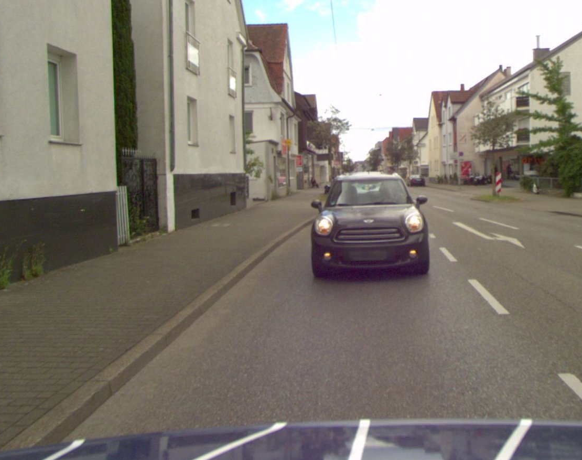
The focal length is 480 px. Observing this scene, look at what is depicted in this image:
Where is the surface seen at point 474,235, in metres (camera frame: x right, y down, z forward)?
(4.65, 0.15, 11.44)

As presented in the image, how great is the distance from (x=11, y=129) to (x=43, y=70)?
1.35 metres

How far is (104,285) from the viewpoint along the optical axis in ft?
25.2

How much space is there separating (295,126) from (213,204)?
22.1m

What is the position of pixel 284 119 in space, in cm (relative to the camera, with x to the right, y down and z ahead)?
(-18, -746, 3206)

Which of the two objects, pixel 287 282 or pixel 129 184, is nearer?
pixel 287 282

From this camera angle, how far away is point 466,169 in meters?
47.7

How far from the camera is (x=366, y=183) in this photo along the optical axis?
8194 millimetres

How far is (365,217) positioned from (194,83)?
9103mm

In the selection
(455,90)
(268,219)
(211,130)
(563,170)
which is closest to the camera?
(211,130)

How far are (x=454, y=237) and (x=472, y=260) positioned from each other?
10.1ft

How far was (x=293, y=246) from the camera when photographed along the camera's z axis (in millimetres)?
11617

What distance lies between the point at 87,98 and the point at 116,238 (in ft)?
9.37

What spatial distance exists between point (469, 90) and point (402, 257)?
5058 cm

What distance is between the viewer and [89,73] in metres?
8.74

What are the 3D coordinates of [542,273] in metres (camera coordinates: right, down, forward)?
(3.97, 0.69, 7.03)

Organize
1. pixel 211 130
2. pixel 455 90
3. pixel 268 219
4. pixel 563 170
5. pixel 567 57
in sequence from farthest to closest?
pixel 455 90 → pixel 567 57 → pixel 563 170 → pixel 268 219 → pixel 211 130

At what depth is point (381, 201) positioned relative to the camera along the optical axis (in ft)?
32.4

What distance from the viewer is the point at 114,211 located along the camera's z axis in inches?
396

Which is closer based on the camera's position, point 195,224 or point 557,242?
point 557,242

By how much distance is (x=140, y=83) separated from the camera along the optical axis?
478 inches

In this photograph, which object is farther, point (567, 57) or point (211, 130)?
point (567, 57)

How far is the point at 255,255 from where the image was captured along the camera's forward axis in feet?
32.6
